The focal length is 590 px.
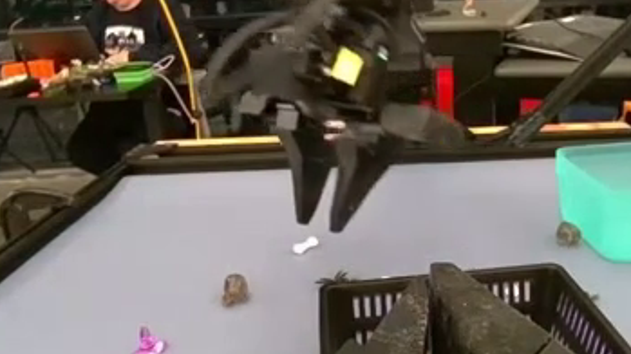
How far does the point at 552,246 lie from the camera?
490 mm

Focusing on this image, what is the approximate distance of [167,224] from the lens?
600mm

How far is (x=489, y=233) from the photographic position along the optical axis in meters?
0.522

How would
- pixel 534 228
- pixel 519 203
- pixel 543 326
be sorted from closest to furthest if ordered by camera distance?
pixel 543 326, pixel 534 228, pixel 519 203

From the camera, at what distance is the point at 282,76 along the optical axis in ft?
1.329

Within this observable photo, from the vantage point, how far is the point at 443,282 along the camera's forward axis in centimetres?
9.6

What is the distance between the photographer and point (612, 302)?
0.402 m

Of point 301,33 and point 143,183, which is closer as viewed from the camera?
point 301,33

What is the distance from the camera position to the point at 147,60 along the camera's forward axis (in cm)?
225.2

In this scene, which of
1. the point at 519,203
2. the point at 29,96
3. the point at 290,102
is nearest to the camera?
the point at 290,102

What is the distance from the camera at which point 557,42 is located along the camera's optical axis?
3.502 ft

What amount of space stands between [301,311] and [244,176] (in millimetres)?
333

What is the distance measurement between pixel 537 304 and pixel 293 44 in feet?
0.756

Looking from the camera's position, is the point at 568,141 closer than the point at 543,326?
No

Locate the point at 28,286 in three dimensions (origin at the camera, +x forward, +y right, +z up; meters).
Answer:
(0.499, -0.237, -0.091)

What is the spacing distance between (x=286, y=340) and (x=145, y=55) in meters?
2.040

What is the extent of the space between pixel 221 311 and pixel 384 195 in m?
0.256

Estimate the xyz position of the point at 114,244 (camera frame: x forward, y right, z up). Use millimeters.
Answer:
(565, -188, -64)

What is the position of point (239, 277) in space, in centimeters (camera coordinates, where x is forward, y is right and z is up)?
(45.9, -5.8, -7.8)

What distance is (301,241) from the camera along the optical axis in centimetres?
53.8

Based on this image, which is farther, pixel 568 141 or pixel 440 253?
pixel 568 141

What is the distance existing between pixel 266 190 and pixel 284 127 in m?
0.241

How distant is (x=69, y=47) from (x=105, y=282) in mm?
1896
